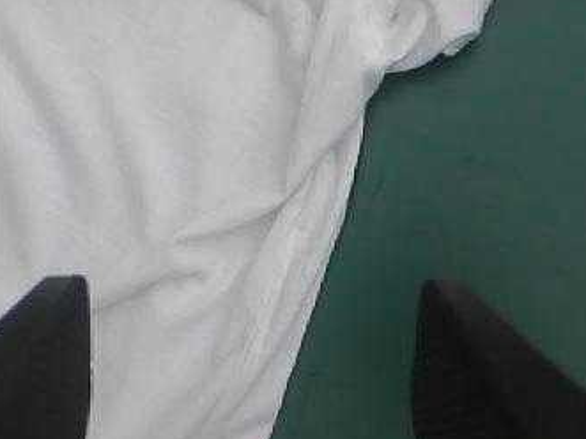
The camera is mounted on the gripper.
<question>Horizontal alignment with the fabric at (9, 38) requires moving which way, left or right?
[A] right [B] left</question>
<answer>[B] left</answer>
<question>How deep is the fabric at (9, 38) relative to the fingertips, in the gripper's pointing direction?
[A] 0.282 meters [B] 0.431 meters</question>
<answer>[A] 0.282 meters</answer>
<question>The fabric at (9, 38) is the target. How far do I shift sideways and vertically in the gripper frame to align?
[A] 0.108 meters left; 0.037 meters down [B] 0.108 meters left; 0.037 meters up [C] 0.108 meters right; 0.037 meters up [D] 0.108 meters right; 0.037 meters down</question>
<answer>[A] 0.108 meters left; 0.037 meters down</answer>
